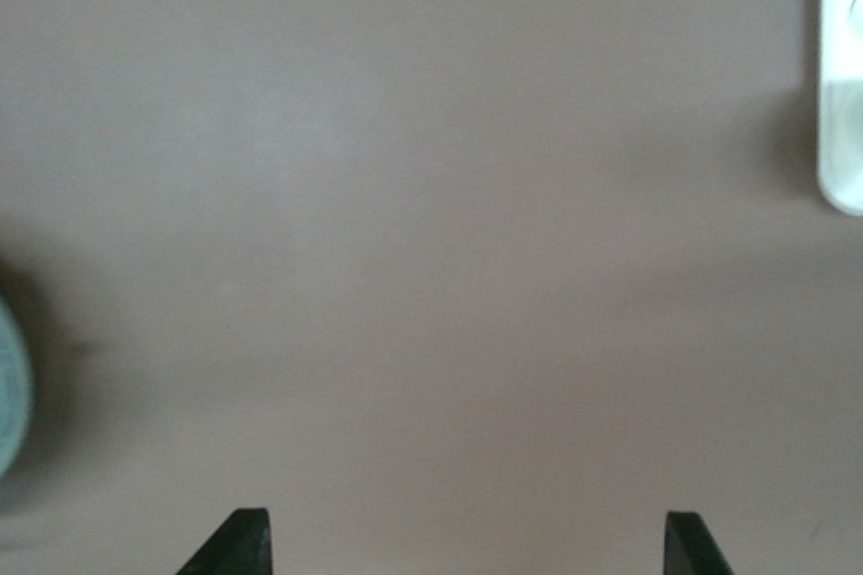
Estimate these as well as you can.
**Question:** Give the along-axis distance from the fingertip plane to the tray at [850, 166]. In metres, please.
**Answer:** 0.308 metres

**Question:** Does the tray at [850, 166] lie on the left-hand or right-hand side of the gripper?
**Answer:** right

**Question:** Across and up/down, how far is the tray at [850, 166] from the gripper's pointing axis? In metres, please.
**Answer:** right: 0.245 metres; up: 0.124 metres

